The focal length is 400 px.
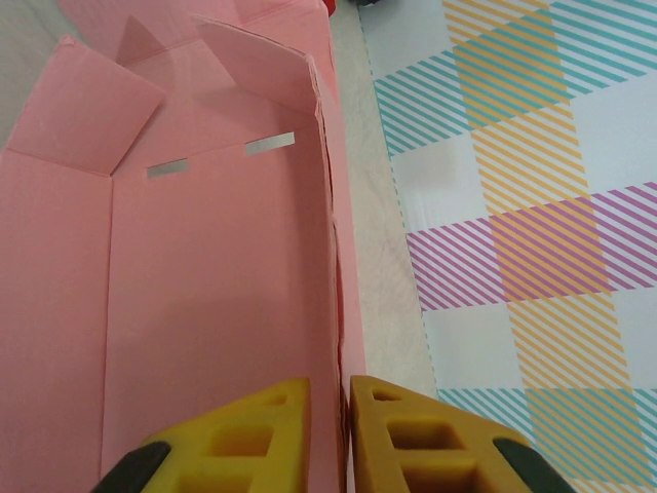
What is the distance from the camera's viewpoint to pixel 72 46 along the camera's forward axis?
123mm

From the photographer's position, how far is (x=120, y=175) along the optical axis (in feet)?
0.53

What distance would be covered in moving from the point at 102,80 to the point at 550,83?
0.37 meters

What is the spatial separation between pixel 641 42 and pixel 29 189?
1.396 ft

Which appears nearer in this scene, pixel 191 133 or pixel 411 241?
pixel 191 133

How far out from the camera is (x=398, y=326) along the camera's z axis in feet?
1.20

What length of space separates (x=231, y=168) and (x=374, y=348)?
22.3 centimetres

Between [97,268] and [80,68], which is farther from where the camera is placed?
[97,268]

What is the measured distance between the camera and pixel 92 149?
0.494 ft

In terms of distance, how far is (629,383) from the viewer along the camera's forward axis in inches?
13.56

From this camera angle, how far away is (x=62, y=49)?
122 mm

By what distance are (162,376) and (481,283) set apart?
1.113 feet

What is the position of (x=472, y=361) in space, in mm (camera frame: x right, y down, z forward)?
(154, 117, 415)

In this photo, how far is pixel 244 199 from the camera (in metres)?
0.14

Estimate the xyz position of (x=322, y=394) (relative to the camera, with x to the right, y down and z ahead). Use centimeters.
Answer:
(0.0, 4.4, 12.1)

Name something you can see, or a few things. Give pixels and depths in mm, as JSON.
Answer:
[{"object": "slits", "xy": [269, 144], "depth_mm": 140}]

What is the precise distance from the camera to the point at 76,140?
0.14m
